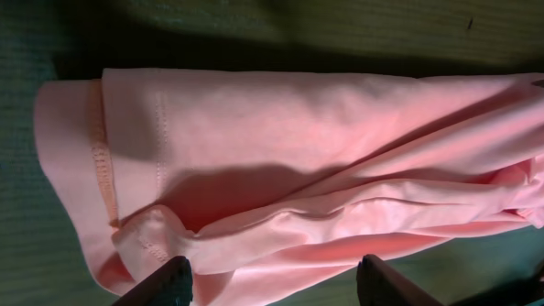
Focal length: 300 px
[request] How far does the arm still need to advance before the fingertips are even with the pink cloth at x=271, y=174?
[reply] 5.5 centimeters
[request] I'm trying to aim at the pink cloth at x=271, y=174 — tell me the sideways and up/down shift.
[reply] 0.1 centimeters to the left / 0.6 centimeters up
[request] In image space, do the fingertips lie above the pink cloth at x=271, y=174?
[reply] no
